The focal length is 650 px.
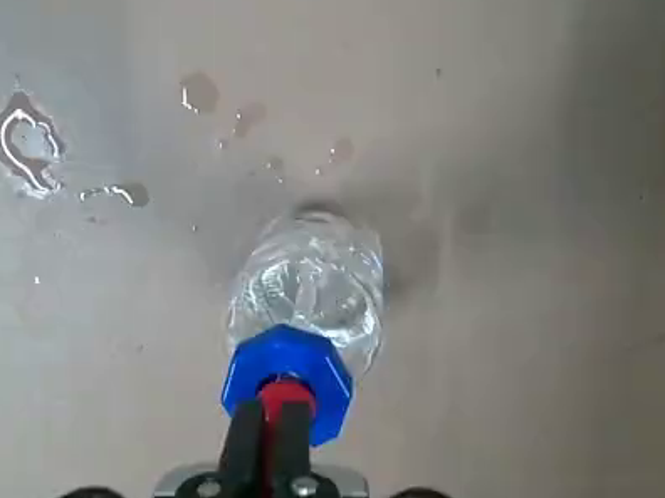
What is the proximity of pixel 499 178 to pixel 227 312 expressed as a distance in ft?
0.42

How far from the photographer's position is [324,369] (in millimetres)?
178

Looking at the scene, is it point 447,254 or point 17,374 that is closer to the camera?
point 447,254

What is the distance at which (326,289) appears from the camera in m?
0.21

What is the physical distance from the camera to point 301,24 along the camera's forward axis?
0.822 ft

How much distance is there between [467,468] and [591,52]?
187mm

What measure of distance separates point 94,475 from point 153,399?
0.177 feet

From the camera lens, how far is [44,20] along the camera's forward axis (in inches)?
10.13

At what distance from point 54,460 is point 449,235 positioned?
0.719 feet

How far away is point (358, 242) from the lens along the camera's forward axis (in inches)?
10.03

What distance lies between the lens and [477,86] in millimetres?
253

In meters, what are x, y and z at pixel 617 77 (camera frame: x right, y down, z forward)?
(0.109, -0.066, 0.248)

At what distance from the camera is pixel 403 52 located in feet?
0.82

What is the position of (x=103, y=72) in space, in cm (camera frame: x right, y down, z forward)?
(-9.5, -7.3, 26.2)

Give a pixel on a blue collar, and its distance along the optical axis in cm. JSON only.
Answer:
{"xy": [286, 373], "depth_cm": 17.8}

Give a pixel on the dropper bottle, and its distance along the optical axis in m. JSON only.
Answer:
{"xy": [304, 284], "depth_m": 0.210}

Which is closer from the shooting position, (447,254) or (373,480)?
(447,254)

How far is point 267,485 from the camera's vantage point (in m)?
0.12

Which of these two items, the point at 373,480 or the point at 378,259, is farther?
the point at 373,480
